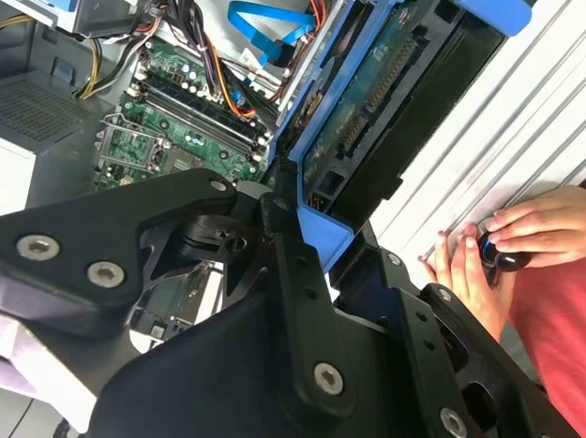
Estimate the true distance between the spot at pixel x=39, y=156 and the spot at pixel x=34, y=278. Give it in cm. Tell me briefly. Roughly 30.5 centimetres.
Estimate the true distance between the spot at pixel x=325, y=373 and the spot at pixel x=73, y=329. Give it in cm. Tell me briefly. Roughly 4.6 centimetres.
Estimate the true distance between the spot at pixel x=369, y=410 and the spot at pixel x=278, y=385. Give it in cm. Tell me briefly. Roughly 1.9 centimetres.
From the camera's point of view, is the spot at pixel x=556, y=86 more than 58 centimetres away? No
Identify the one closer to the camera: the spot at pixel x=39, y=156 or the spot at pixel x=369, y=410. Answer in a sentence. The spot at pixel x=369, y=410 is closer.
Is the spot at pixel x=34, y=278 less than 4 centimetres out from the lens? No
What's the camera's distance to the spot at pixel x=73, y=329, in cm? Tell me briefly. Estimated at 6.6 centimetres.
